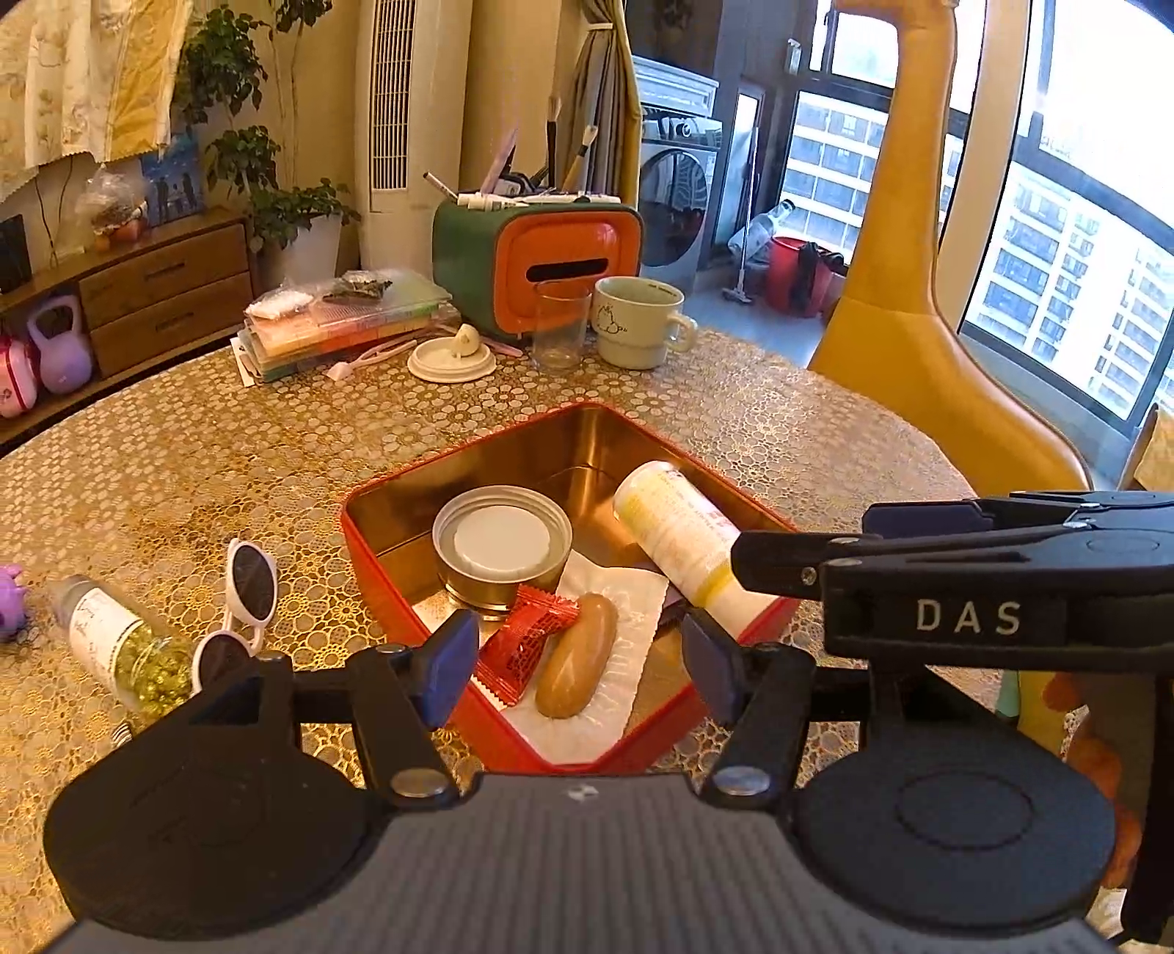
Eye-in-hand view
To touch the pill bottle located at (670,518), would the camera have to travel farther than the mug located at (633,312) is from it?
no
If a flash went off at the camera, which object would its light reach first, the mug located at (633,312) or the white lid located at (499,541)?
the white lid
